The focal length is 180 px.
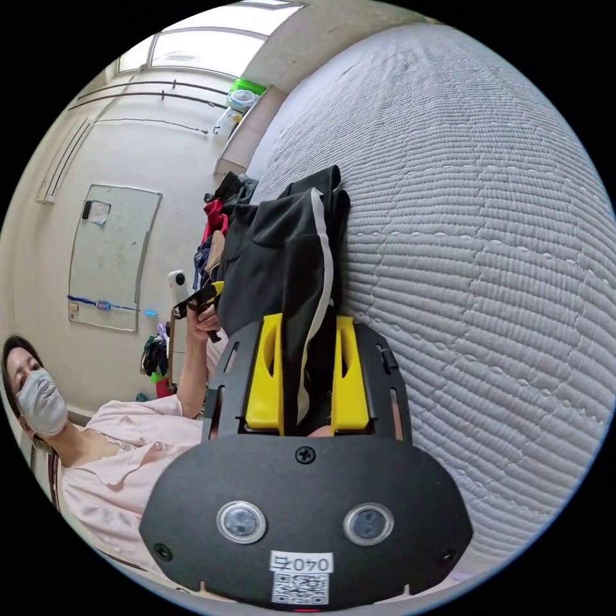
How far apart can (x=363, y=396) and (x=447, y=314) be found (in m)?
0.076

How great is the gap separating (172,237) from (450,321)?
188.9 centimetres

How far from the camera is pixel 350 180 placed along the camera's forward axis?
17.8 cm

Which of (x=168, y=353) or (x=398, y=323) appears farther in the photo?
(x=168, y=353)

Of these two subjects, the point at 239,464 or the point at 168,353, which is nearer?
the point at 239,464

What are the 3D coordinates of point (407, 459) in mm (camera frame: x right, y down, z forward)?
(31, 45, 40)

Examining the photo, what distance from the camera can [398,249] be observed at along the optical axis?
4.84 inches

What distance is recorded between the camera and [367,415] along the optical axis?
0.061 m

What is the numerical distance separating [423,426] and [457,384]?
0.037m

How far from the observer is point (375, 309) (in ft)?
0.445

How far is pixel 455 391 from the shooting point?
0.080 meters

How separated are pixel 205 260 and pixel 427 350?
82.4 cm

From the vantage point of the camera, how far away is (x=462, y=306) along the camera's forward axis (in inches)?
3.32

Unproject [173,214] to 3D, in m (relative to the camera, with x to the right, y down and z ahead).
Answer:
(-1.206, -0.901, 1.201)

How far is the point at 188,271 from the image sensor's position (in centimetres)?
144.7

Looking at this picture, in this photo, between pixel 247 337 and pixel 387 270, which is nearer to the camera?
pixel 247 337

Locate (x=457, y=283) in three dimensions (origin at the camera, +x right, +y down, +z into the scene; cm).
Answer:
(9.2, -2.0, 8.8)

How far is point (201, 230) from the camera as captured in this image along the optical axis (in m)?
1.402

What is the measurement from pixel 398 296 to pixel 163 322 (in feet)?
6.300

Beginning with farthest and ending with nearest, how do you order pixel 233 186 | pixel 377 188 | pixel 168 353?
pixel 168 353
pixel 233 186
pixel 377 188

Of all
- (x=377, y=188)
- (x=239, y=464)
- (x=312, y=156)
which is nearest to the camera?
(x=239, y=464)

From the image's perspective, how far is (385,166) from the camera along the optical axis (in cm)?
14.0
